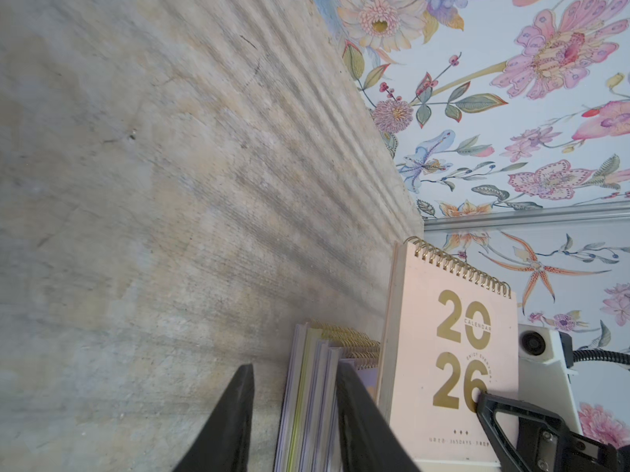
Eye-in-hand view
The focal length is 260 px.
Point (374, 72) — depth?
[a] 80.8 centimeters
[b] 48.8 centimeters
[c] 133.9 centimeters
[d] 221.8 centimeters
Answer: b
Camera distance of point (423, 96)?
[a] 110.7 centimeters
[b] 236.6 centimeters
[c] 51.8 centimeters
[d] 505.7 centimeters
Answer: c
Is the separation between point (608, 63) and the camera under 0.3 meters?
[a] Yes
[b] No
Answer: b
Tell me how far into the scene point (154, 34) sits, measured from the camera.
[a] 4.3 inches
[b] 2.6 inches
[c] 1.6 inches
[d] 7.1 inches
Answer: d
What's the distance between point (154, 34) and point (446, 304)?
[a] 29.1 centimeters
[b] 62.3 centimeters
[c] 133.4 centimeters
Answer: a
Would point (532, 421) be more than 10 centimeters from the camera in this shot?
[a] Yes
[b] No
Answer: a
